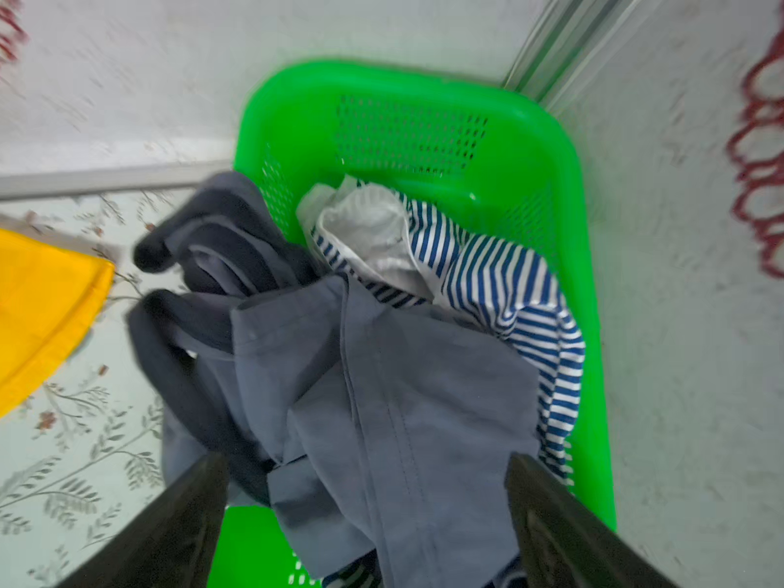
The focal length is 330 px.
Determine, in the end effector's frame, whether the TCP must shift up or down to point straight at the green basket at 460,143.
You'd move up.
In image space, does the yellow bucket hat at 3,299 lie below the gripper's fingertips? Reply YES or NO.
NO.
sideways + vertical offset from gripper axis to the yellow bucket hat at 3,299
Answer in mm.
Move 301 millimetres left and 40 millimetres down.
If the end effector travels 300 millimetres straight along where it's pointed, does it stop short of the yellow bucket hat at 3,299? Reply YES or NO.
NO
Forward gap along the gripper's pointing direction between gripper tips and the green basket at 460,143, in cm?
The green basket at 460,143: 27.0 centimetres.
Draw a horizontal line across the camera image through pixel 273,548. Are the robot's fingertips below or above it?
In the camera image, the robot's fingertips are above pixel 273,548.
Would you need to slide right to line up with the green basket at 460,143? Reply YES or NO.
YES
